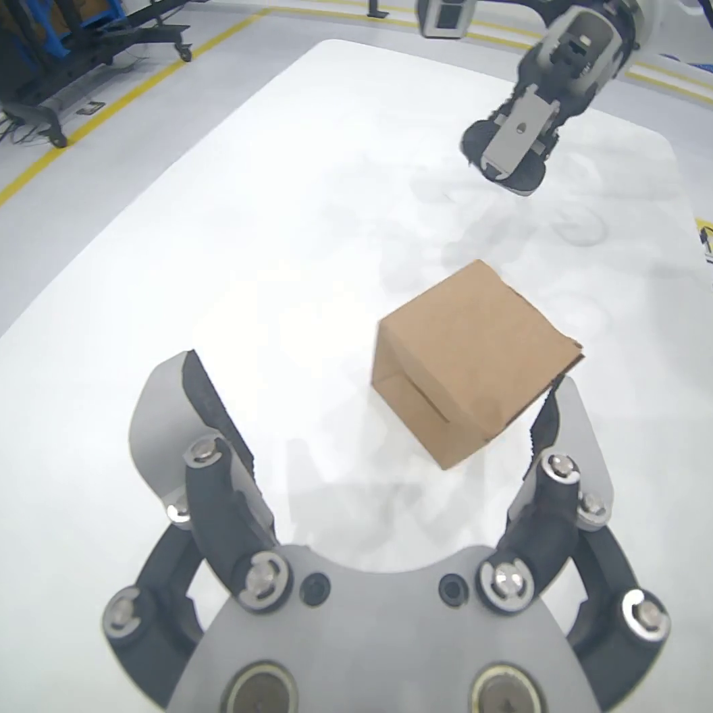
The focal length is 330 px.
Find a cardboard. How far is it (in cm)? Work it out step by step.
Position in the image: (466, 355)
Edges: (417, 297), (518, 415)
Size in pixels = √((518 − 417)² + (415 − 297)²) = 155 px
Physical size ≈ 8.0 cm
Depth = focal length × physical size ÷ size in pixels = 330 × 8.0 ÷ 155 = 17.0 cm
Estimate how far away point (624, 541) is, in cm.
20.2
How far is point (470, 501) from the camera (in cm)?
20.6
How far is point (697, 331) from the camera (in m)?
0.298
